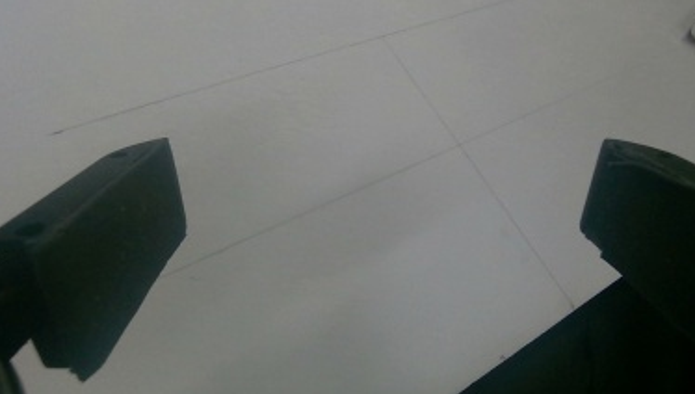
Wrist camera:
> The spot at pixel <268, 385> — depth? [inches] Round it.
approximately 7 in
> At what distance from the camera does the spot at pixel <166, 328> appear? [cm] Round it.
approximately 17 cm
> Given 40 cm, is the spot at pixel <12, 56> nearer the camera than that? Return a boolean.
true
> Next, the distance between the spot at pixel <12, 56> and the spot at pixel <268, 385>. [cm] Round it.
approximately 22 cm
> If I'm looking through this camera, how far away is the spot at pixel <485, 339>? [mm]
approximately 190 mm
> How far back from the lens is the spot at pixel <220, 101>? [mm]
approximately 225 mm
